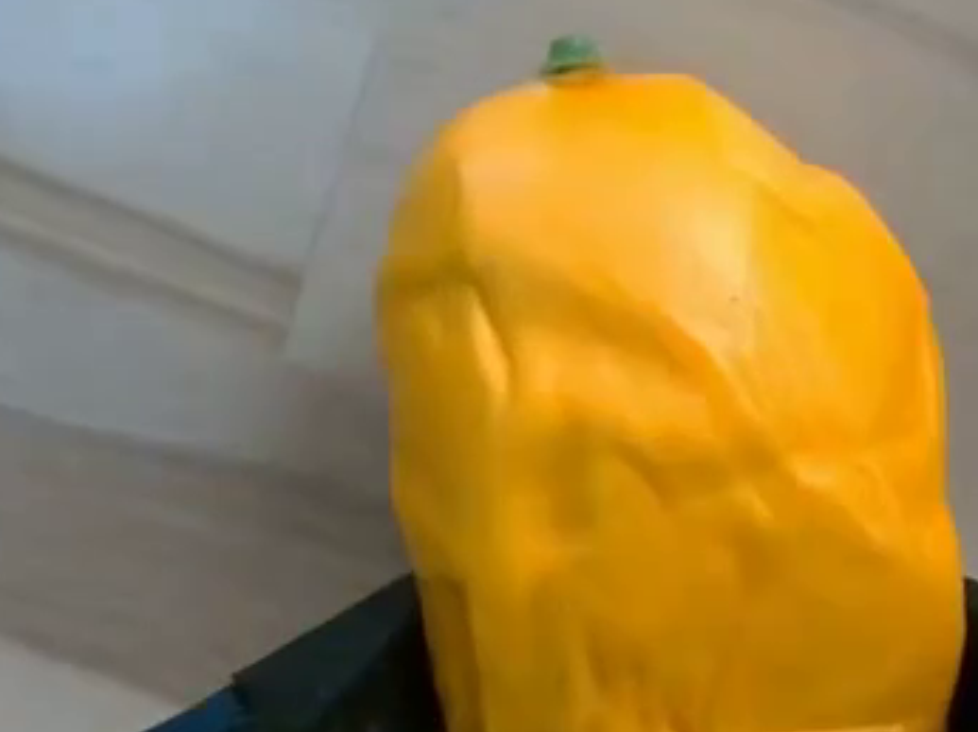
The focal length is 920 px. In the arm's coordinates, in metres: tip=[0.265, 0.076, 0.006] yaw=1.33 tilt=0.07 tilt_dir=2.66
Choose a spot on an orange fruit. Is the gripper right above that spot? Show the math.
Orange fruit: at (673, 509)
Where the gripper would land: (705, 616)
Offset right in the image ≈ -0.006 m
Offset up in the image ≈ 0.023 m
Image right, in the arm's axes = (cos(yaw), sin(yaw)) = (cos(1.33), sin(1.33)) = (0.238, 0.971)
Image up, in the arm's axes = (-sin(yaw), cos(yaw)) = (-0.971, 0.238)
Move = offset right * image right + offset up * image up = -0.006 * (0.238, 0.971) + 0.023 * (-0.971, 0.238) = (-0.024, 0.000) m
New position = tip + move = (0.265, 0.076) + (-0.024, 0.000) = (0.241, 0.076) m
Distance to move = sqrt((-0.024)^2 + 0.000^2) = 0.024 m
Lined up (within 0.02 m)? 0.024 >= 0.02, so no
